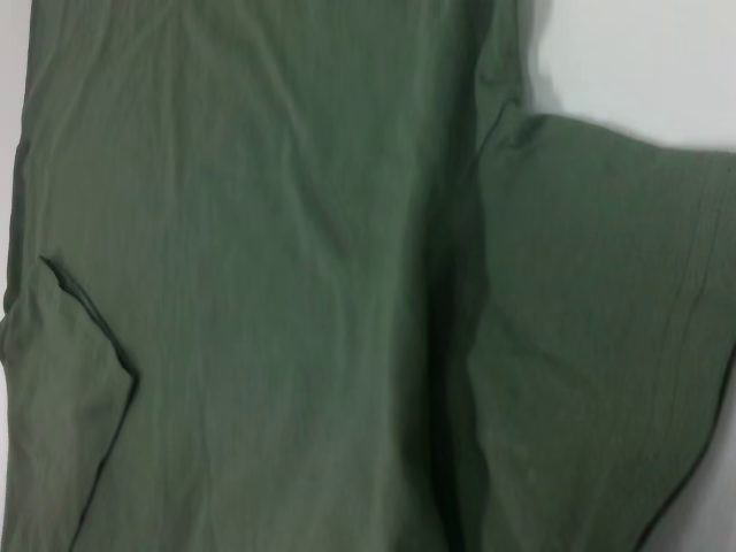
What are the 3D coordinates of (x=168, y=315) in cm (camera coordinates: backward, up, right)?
(-39.3, -2.1, -11.6)

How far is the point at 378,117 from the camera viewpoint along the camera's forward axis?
29.1cm

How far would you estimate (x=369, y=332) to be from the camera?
275 mm

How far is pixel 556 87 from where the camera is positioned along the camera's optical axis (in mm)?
234

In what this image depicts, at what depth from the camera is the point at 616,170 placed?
0.697 feet

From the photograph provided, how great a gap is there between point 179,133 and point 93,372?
6.28 inches

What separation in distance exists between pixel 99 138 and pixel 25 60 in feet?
0.719

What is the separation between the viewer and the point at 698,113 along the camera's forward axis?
0.199 meters

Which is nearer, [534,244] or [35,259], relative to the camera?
[534,244]

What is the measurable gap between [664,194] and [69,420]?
1.307 feet

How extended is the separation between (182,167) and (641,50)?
273mm

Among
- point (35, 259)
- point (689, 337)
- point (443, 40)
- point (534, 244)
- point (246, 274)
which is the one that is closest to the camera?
point (689, 337)

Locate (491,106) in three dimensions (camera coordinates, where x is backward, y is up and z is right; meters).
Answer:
(-0.242, 0.060, 0.041)

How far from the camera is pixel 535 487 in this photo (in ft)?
0.710

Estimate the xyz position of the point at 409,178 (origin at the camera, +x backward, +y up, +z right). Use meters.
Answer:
(-0.265, 0.038, 0.014)

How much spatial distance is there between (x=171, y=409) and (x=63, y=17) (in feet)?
1.275

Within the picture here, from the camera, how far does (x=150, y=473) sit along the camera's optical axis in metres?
0.382

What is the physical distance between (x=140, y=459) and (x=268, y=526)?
12.2cm

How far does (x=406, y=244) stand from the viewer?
0.851 ft

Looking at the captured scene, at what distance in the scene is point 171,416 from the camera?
0.374m

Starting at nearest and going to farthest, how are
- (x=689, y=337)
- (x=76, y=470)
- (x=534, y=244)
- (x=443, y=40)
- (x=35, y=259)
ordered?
(x=689, y=337), (x=534, y=244), (x=443, y=40), (x=76, y=470), (x=35, y=259)

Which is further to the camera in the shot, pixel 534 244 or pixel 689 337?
pixel 534 244

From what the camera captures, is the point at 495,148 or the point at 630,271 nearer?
the point at 630,271
